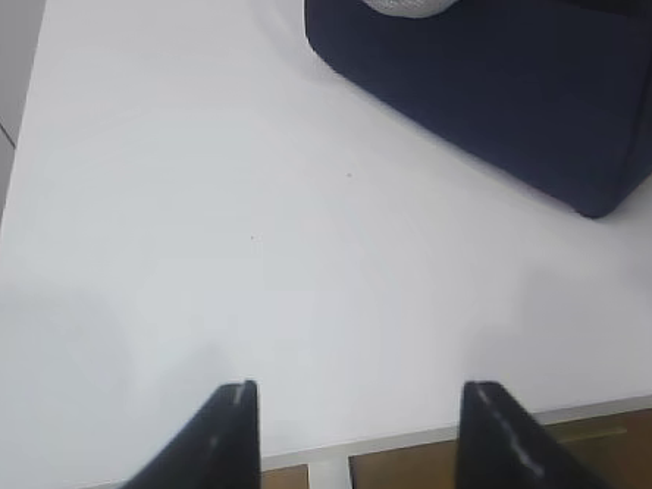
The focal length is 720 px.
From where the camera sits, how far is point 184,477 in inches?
3.42

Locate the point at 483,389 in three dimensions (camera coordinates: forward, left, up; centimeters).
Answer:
(11.1, -2.4, -2.2)

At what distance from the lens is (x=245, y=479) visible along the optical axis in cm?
10.6

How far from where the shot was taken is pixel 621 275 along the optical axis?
310 millimetres

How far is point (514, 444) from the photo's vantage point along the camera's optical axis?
0.305 ft

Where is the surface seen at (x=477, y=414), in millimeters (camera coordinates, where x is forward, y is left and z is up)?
(103, -22, -24)

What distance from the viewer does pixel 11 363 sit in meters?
0.281

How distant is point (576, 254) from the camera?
0.318 m

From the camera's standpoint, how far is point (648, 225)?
328 mm

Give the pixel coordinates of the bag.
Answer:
(538,47)

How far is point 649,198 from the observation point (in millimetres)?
338
